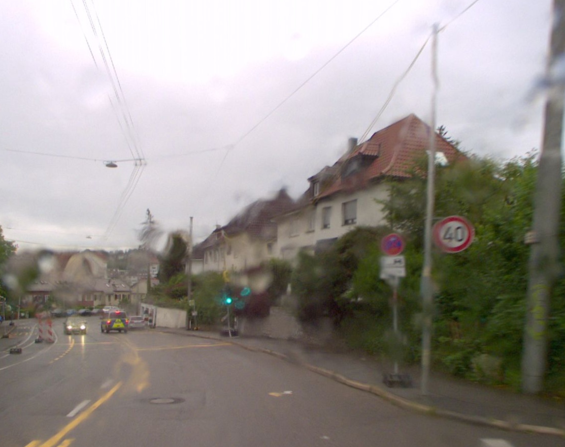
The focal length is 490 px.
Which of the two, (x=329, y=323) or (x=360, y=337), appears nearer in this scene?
(x=360, y=337)

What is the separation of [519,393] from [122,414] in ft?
21.4

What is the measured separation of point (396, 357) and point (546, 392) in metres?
5.95

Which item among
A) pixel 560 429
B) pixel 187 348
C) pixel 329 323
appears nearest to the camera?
pixel 560 429

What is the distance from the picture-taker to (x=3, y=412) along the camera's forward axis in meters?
7.24

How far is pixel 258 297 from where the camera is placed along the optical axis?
1118 inches

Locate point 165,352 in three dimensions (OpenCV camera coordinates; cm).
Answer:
(-509, 538, 2006)

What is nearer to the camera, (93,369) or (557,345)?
(557,345)

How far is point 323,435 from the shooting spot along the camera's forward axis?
595cm

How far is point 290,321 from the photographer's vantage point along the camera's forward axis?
24.6m

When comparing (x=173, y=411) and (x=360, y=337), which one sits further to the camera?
(x=360, y=337)

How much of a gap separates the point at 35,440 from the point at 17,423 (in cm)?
127

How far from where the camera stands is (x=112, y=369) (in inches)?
528

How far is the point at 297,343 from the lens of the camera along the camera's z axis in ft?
74.4

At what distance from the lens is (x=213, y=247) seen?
6159 centimetres

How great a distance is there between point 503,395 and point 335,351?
31.2 ft

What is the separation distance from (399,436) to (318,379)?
5.12 metres

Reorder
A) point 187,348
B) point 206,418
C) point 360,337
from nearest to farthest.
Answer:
1. point 206,418
2. point 360,337
3. point 187,348

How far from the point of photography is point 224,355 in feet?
58.0

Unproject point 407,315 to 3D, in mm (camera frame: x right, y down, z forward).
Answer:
(3495, 2653, 14441)

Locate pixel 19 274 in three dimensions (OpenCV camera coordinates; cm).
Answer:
(-2954, 539, 5160)

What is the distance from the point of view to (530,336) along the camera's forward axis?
8.60m

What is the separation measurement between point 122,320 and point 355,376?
34.3 metres
